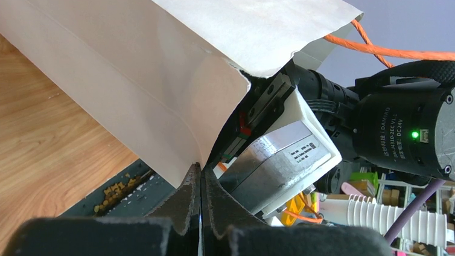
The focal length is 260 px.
Operator: Forward distance along the gripper's pointing direction, fingertips to the paper bag located at (x=145, y=52)?
[A] 5 centimetres
[B] 3 centimetres
Robot: [B] 3 centimetres
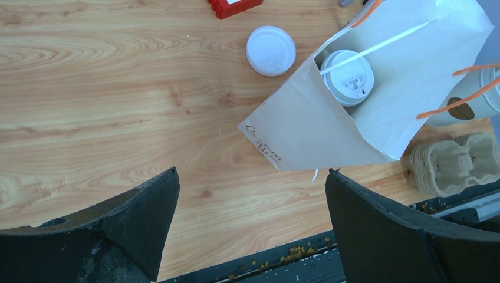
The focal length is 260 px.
Operator: Forward distance along the gripper's pointing direction, fingertips to the white lid located at (x=271, y=51)?
[A] 20 centimetres
[B] 35 centimetres
Robot: [B] 35 centimetres
